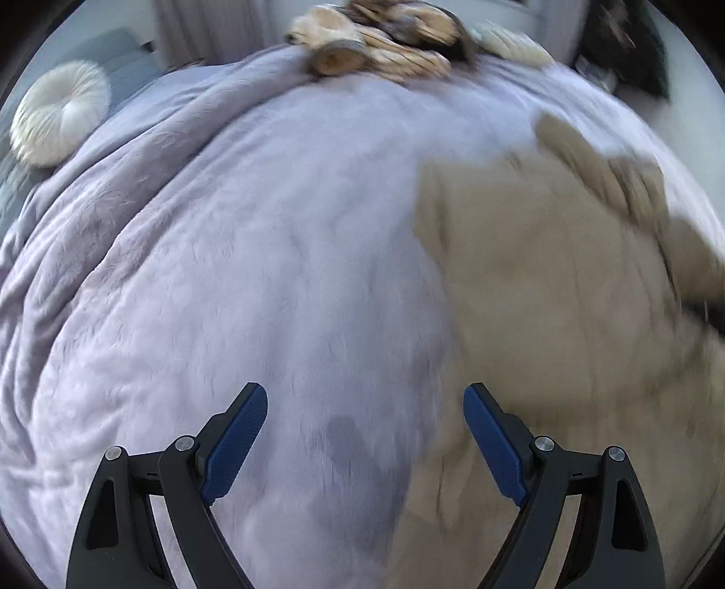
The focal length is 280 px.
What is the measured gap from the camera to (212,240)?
0.793 ft

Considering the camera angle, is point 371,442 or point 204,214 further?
point 204,214

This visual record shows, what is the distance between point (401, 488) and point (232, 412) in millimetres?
115

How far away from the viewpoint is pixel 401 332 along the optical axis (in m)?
0.189

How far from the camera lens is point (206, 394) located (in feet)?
0.588

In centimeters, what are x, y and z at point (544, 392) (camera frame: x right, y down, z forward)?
(9.7, 4.5, 12.3)

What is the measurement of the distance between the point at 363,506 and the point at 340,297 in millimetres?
144

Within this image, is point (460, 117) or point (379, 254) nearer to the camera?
point (379, 254)

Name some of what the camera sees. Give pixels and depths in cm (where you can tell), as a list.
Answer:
- lilac bed cover (249,271): 22.3 cm
- round white cushion (59,118)

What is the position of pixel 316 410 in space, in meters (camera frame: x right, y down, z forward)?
(-0.030, 0.066, 0.170)

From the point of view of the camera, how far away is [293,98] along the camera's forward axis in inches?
14.59

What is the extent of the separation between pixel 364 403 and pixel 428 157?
250mm

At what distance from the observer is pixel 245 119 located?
1.106ft

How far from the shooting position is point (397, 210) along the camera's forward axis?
236mm

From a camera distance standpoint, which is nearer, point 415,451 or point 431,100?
point 415,451

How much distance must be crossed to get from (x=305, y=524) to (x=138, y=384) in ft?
0.600

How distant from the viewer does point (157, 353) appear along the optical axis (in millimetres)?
196

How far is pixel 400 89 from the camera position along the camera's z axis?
37.6 centimetres
